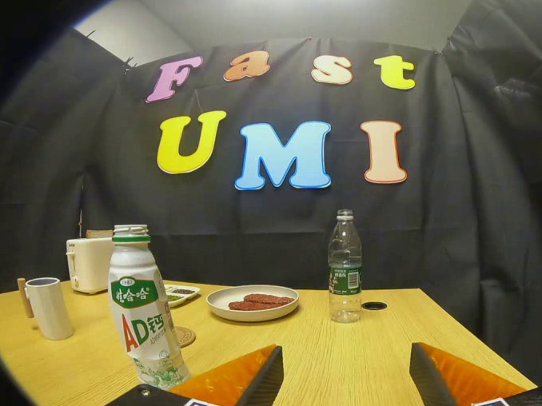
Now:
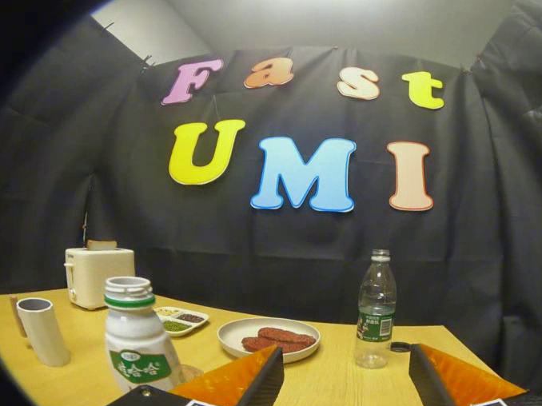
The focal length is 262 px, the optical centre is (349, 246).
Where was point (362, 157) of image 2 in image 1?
[337, 137]
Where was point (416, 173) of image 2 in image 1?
[389, 148]
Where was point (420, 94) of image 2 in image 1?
[391, 77]
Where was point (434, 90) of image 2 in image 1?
[405, 72]
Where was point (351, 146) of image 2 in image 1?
[326, 128]
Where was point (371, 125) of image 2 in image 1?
[345, 107]
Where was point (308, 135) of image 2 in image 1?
[286, 120]
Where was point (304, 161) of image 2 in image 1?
[283, 143]
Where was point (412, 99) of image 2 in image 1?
[384, 81]
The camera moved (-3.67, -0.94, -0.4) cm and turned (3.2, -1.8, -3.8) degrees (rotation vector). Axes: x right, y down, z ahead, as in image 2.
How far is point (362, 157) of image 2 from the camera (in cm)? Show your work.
Match in image 1: (337, 137)
Lens distortion: too large to triangulate
Depth by eye ≈ 81.6 cm
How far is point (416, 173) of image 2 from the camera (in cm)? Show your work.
Match in image 1: (389, 148)
Lens distortion: too large to triangulate
Depth by eye ≈ 82.0 cm
